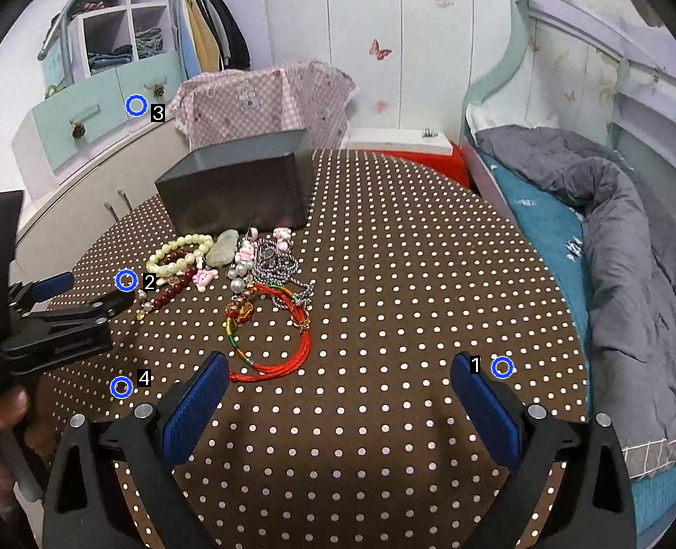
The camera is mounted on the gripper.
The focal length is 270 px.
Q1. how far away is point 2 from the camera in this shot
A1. Approximately 0.222 m.

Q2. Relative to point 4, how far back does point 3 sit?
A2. Approximately 0.534 m.

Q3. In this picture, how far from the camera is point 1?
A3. Approximately 0.139 m.

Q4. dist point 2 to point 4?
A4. Approximately 0.127 m.

